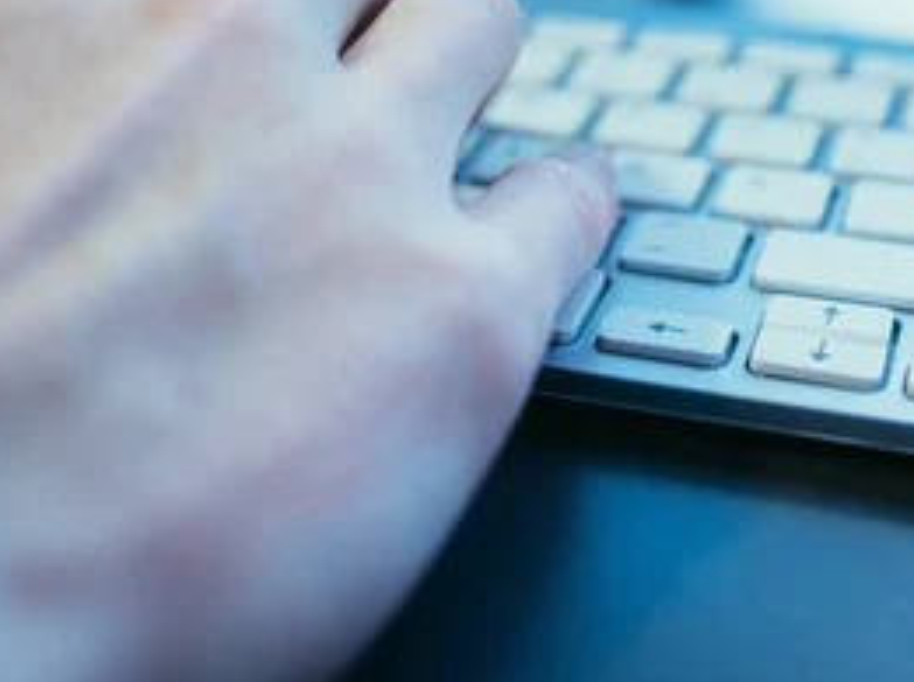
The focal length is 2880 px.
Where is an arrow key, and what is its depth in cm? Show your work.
Location: (667, 337)
Opposite edges: (600, 330), (733, 344)
Size in pixels = sqrt((733 - 600)^2 + (344 - 330)^2) = 134 px
Real size ≈ 1.8 cm
Depth = focal length * real size / size in pixels = 2880 * 1.8 / 134 = 38.7 cm
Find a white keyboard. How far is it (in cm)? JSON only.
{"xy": [824, 229], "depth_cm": 42.2}
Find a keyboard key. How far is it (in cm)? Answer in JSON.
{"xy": [908, 278], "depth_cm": 40.4}
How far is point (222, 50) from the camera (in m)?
0.39
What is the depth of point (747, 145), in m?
0.45
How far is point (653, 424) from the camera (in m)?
0.39
